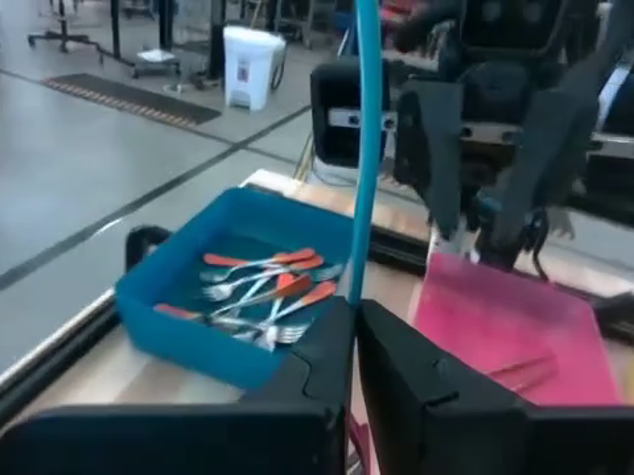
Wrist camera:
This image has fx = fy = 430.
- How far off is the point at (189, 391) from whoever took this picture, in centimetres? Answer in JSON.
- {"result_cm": 37.3}
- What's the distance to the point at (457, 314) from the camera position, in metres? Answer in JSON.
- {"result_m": 0.529}
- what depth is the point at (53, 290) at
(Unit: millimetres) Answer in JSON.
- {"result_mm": 1611}
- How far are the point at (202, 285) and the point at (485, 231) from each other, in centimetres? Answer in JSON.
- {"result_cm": 36.2}
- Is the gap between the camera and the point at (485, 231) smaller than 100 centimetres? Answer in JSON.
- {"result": true}
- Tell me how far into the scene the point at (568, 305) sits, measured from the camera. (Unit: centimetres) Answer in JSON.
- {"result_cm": 49.5}
